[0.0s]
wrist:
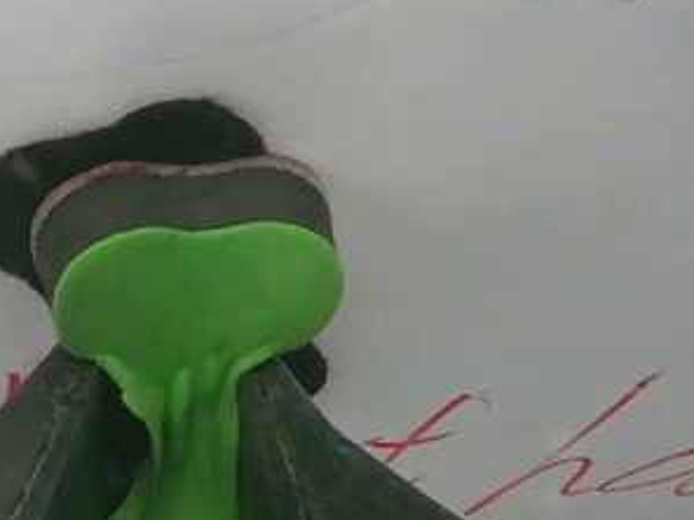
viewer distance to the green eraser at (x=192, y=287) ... 11.7 centimeters.
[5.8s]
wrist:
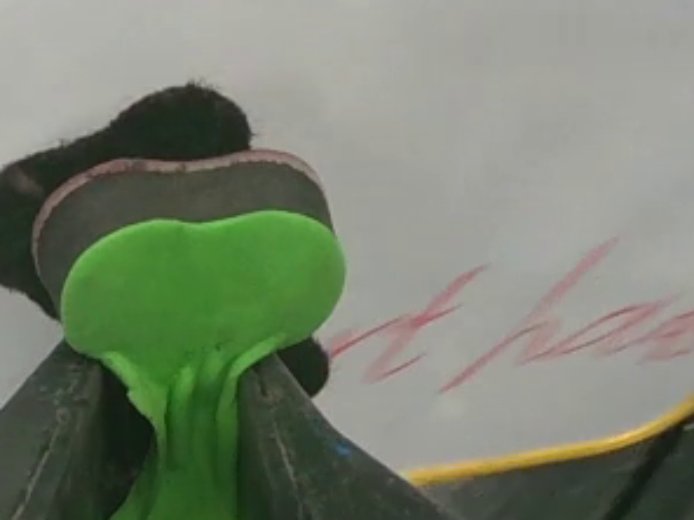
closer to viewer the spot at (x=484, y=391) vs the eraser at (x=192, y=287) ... The eraser at (x=192, y=287).
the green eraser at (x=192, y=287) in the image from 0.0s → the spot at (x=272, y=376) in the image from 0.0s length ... 1.7 centimeters.
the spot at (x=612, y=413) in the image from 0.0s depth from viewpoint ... 19.3 centimeters.
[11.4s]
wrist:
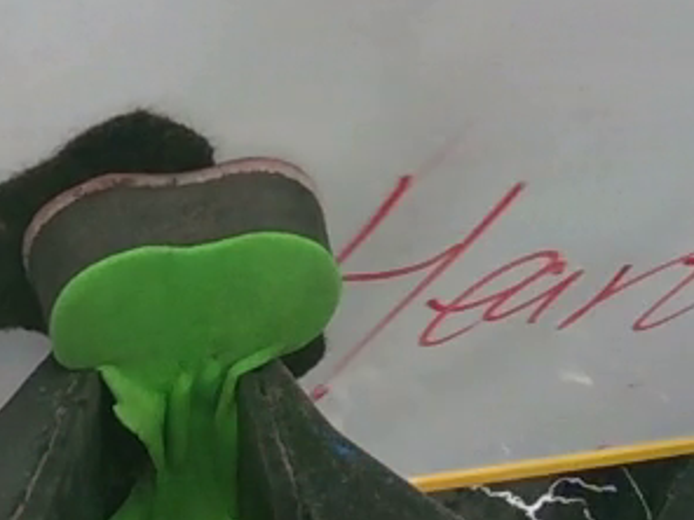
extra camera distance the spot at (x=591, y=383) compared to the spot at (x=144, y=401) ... 8.3 centimeters.
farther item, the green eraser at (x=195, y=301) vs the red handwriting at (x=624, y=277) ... The red handwriting.
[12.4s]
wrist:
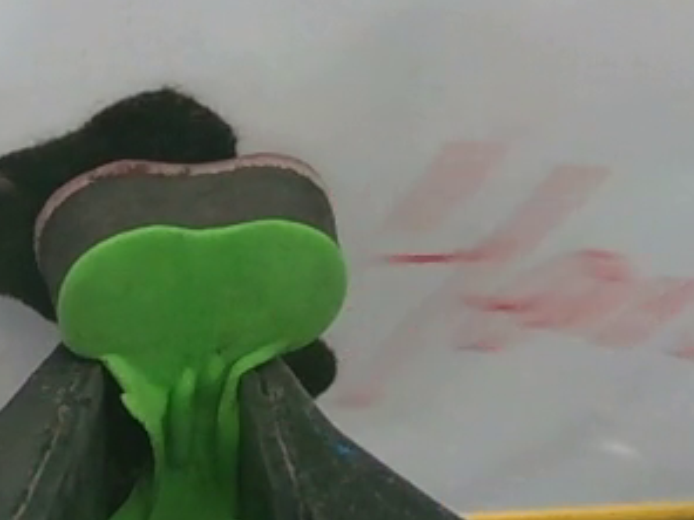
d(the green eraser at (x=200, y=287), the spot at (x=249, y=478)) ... 2.3 centimeters.
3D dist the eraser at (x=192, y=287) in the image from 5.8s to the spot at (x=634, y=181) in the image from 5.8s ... 12.5 centimeters.
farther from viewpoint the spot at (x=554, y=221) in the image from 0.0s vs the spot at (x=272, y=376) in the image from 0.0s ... The spot at (x=554, y=221) in the image from 0.0s.
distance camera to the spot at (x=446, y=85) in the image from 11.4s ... 13.0 centimeters.
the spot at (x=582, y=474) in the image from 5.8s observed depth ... 32.6 centimeters.
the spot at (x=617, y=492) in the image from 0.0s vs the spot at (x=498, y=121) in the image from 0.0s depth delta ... 8.6 centimeters.
